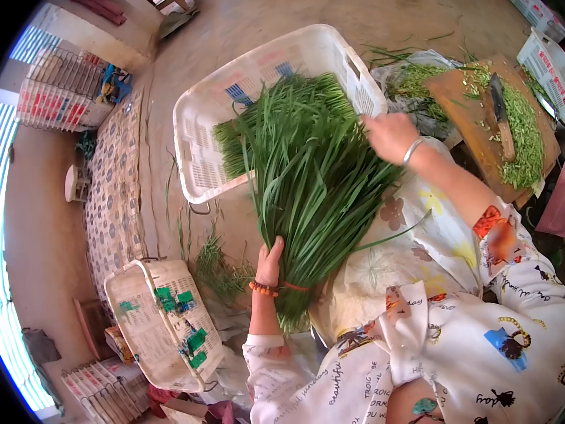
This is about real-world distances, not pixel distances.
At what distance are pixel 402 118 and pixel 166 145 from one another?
1.428 m

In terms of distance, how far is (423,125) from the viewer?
683 millimetres

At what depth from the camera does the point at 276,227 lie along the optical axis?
1.274 feet

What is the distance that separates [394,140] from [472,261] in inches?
10.39

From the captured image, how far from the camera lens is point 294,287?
0.402 m

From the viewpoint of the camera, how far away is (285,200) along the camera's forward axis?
14.75 inches

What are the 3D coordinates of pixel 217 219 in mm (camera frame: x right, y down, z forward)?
(-338, 39, 1091)

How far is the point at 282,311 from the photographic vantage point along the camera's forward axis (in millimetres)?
416

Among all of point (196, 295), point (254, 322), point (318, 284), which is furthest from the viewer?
point (196, 295)

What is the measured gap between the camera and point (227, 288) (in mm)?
1041

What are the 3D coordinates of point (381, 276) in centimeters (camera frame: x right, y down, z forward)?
(16.5, 11.0, 32.7)

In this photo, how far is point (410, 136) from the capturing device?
0.871 ft

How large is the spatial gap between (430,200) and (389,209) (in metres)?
0.089

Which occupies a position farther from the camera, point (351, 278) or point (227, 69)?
point (227, 69)

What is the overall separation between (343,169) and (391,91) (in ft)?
2.386

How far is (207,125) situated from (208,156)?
0.179m

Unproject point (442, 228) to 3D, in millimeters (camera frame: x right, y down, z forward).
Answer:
(304, 31, 330)

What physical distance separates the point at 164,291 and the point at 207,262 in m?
0.304

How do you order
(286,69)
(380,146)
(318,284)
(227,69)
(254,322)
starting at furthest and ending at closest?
(286,69)
(227,69)
(318,284)
(254,322)
(380,146)

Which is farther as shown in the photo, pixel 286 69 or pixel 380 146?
pixel 286 69

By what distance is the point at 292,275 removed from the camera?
0.401m

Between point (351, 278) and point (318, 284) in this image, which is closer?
point (351, 278)

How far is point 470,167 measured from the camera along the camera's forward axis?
2.103 feet
